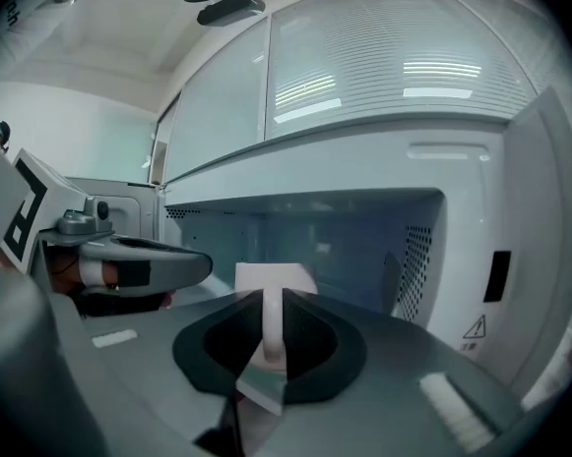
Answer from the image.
Prompt: Work out how far point x=152, y=266 is from the camera's viewpoint.
[a] 37 mm
[b] 151 mm
[c] 75 mm
Response: c

Prompt: Find the distance between point x=161, y=150 and the camera.
[a] 1669 mm
[b] 847 mm
[c] 3291 mm
Response: a

Prompt: How far apart are point x=161, y=150 and point x=168, y=166 in real space, point to point?
[a] 1691 mm
[b] 731 mm
[c] 1112 mm
Response: c

Prompt: When you look at this picture and think about how far things are from the camera, which would you say is nearer, point x=317, y=143 or point x=202, y=189?
[a] point x=202, y=189
[b] point x=317, y=143
Response: b

